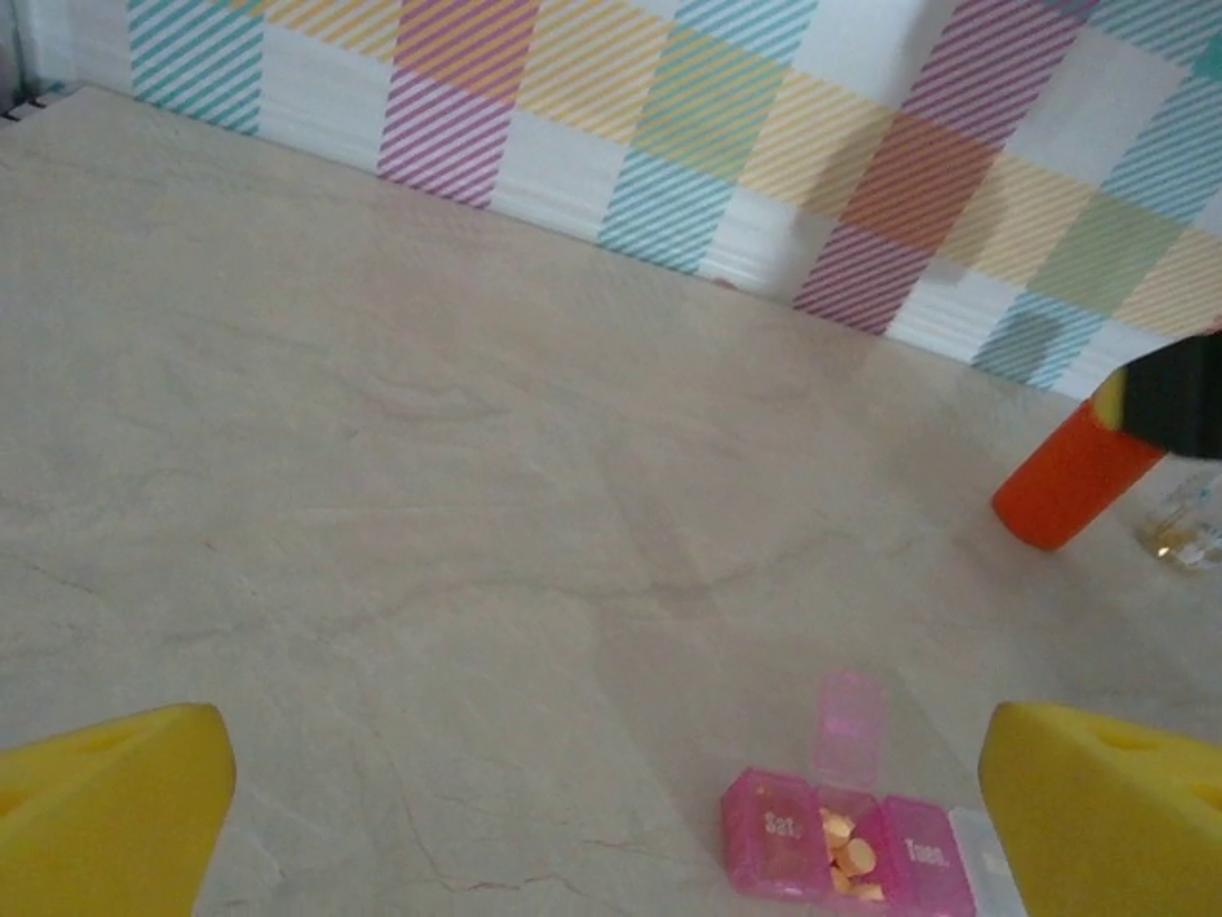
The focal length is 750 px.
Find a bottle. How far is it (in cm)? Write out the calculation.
Location: (1180, 533)
Endpoints: (1179, 486), (1179, 568)
Size in the image = 568 − 486 = 82 px
True size ≈ 5.7 cm
Depth = focal length × true size ÷ size in the image = 750 × 5.7 ÷ 82 = 52.1 cm
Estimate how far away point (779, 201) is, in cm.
57.8
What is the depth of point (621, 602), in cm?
33.4
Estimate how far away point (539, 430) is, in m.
0.403
